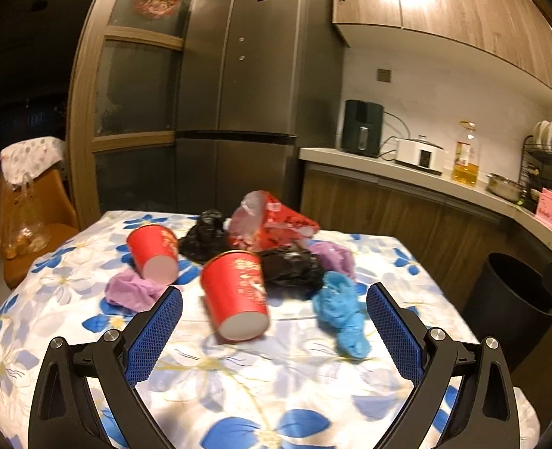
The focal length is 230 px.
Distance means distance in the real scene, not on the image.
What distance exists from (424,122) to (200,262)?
4.593ft

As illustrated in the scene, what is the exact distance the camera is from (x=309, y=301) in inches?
11.05

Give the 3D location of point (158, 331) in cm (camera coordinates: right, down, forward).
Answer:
(-5.0, 4.5, 7.9)

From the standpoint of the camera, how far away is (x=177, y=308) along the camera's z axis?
0.102 metres

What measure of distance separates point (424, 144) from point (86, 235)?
1.278 m

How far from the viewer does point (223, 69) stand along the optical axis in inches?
33.35

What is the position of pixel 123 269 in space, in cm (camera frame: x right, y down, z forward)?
(-22.8, 6.7, 28.2)

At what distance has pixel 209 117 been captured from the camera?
0.966 metres

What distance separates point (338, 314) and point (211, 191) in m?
0.984

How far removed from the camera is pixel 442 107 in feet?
3.137

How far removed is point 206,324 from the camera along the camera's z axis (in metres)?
0.226

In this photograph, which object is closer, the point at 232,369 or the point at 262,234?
the point at 232,369

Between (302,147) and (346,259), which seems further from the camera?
(302,147)

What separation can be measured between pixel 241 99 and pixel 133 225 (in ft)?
2.299

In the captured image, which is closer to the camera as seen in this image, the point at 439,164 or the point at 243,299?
the point at 243,299

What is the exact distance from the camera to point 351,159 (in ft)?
2.746

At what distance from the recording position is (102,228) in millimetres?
397

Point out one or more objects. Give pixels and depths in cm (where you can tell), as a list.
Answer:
- floral tablecloth (240, 391): 15.8 cm
- orange chair (52, 196)
- red wrapper (274, 223): 32.2 cm
- purple wad (132, 290): 21.5 cm
- blue glove (343, 316): 21.8 cm
- fridge (240, 99): 85.5 cm
